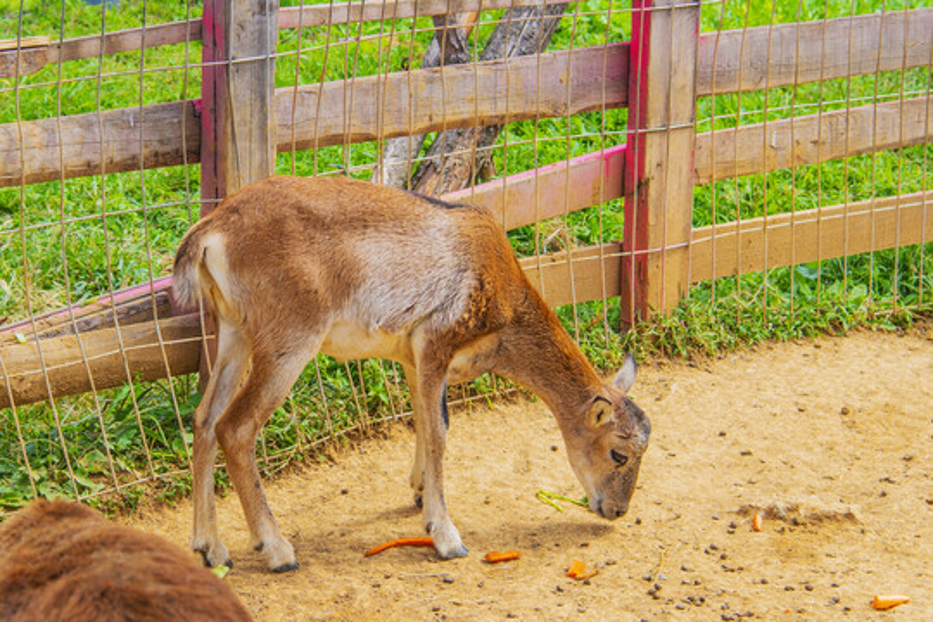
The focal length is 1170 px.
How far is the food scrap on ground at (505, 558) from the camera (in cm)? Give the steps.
Endpoints: (484, 558), (521, 553)
Actual size ≈ 16.9 cm
Size in pixels = √((521 - 484)² + (558 - 553)²) = 37 px
Depth = focal length × actual size / size in pixels = 1170 × 16.9 / 37 = 534.4 cm
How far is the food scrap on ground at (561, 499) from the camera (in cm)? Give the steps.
Endpoints: (535, 496), (589, 507)
Actual size ≈ 27.7 cm
Size in pixels = √((589 - 535)² + (507 - 496)²) = 55 px
Depth = focal length × actual size / size in pixels = 1170 × 27.7 / 55 = 589.3 cm
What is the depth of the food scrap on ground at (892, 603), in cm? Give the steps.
Endpoints: (870, 602), (909, 602)
Actual size ≈ 15.4 cm
Size in pixels = 909 - 870 = 39 px
Depth = focal length × actual size / size in pixels = 1170 × 15.4 / 39 = 462.0 cm
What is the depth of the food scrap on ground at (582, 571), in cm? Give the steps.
Endpoints: (566, 571), (598, 571)
Actual size ≈ 14.0 cm
Size in pixels = 598 - 566 = 32 px
Depth = focal length × actual size / size in pixels = 1170 × 14.0 / 32 = 511.9 cm
